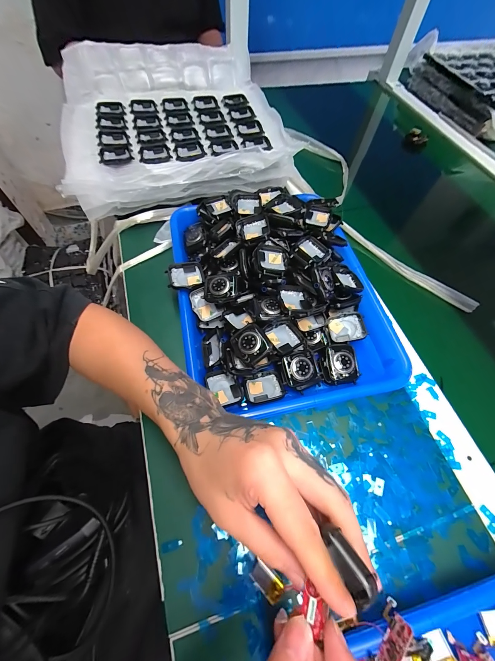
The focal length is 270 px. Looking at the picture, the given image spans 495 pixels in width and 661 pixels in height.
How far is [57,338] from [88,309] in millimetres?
44

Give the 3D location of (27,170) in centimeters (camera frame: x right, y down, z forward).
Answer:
(-99.9, -72.8, 121.7)

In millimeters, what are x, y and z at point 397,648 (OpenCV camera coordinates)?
(104, 220, 186)

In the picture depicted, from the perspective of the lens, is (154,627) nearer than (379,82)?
Yes

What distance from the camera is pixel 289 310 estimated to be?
297 millimetres

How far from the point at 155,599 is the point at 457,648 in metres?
0.297

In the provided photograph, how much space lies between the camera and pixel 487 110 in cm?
55.7

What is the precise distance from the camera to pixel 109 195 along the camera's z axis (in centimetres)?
38.0

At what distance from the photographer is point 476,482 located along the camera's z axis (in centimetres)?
27.3

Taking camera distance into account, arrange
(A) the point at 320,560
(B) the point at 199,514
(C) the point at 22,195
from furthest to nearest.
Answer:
(C) the point at 22,195 > (B) the point at 199,514 > (A) the point at 320,560

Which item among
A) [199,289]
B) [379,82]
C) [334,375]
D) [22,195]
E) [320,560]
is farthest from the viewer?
[22,195]

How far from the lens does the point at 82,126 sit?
441 millimetres

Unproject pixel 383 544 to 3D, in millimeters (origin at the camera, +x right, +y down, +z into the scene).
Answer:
(126, 199, 248)

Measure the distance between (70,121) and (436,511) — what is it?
73.5 centimetres

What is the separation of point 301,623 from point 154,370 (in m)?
0.192

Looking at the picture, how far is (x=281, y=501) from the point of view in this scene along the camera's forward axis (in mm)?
145

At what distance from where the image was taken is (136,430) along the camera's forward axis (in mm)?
466

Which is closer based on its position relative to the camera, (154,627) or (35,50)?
(154,627)

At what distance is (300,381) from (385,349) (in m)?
0.118

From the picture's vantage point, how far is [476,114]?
0.594 metres

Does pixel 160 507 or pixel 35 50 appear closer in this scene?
pixel 160 507

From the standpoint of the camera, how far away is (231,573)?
0.236 meters

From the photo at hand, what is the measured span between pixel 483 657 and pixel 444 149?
129.8 cm
